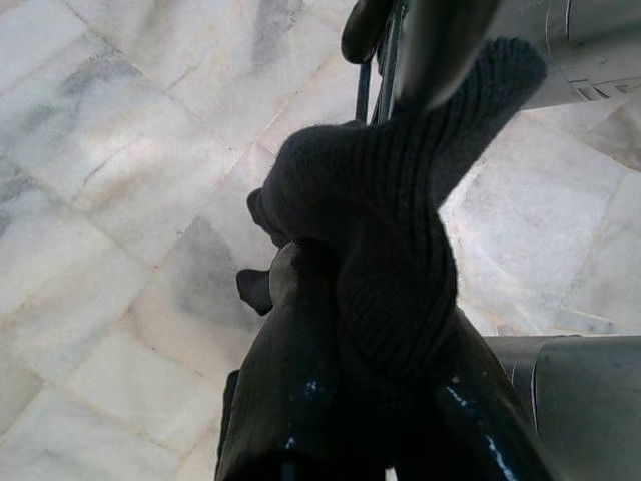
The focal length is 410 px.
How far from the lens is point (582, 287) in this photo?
0.80 metres

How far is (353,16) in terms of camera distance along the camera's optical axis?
0.647 feet

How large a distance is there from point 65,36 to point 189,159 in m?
0.33

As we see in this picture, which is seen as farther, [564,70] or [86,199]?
[86,199]

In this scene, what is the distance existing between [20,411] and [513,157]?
102.2cm

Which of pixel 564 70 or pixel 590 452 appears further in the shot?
pixel 564 70

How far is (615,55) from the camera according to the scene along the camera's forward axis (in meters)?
0.22

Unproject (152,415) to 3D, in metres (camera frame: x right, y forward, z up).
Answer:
(-0.306, 0.720, -0.313)

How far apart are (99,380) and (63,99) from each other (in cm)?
51.6

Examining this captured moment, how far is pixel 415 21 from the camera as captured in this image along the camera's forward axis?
67 millimetres

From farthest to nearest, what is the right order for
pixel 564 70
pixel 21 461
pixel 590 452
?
pixel 21 461
pixel 564 70
pixel 590 452

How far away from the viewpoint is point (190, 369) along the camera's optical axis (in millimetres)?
728

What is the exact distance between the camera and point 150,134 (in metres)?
0.75

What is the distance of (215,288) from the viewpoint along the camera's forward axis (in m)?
0.74

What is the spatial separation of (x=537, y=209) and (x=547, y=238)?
0.199ft

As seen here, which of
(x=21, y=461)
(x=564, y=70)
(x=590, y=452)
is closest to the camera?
(x=590, y=452)

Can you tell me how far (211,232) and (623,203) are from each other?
2.680 feet

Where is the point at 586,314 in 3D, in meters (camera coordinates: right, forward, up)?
(0.518, 0.793, -0.146)

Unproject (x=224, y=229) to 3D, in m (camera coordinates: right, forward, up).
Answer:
(-0.182, 0.748, 0.019)

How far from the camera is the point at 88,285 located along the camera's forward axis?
723 millimetres

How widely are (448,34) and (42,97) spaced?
0.89 m

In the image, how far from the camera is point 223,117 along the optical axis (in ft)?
2.50

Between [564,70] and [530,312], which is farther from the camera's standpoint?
[530,312]
